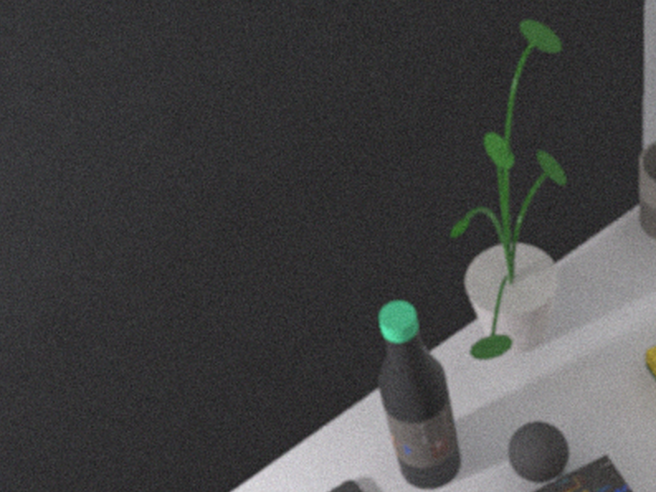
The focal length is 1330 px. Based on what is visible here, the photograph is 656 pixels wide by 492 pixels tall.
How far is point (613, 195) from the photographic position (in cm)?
195.5

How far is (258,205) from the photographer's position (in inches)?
59.78

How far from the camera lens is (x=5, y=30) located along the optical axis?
1.20 meters

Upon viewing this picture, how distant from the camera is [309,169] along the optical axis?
1.53 metres

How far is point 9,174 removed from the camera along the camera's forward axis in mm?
1294

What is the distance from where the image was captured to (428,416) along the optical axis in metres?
1.15

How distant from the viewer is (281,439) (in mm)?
1809
